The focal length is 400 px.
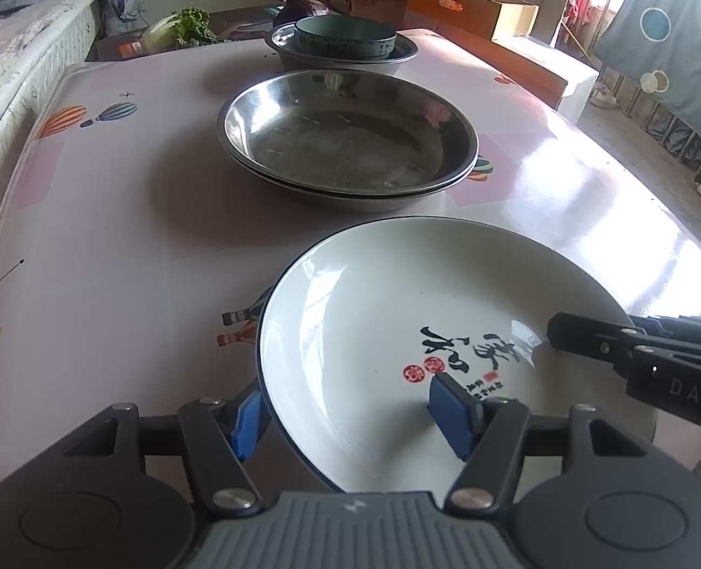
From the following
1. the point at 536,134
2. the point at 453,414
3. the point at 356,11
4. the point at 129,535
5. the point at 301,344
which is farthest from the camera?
the point at 356,11

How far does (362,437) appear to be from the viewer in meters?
0.152

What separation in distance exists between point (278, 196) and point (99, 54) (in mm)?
662

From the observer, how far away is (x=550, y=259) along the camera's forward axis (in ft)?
0.658

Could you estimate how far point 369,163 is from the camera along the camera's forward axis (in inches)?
11.91

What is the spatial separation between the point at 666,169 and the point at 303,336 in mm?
2275

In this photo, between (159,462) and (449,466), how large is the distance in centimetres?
12.4

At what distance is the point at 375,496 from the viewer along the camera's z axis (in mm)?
60

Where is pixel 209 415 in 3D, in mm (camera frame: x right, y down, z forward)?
(-33, 31, 87)

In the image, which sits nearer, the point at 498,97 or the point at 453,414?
the point at 453,414

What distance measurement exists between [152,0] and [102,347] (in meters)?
1.849

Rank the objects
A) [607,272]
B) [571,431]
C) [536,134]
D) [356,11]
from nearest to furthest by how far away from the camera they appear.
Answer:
[571,431] → [607,272] → [536,134] → [356,11]

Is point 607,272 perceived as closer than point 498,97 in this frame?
Yes

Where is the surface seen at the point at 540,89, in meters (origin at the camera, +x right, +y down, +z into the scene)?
(0.504, -0.517, 0.893)

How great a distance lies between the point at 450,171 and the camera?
0.284m

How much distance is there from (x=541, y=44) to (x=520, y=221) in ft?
3.822

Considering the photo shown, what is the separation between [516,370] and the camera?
0.184 m

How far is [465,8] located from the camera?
0.892 meters

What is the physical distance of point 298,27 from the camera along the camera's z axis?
1.281 feet

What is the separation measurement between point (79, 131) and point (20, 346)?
245 mm

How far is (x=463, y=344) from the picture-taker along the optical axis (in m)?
0.191

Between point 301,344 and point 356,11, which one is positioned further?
point 356,11

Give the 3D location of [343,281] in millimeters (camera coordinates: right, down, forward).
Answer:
(-3, -1, 193)
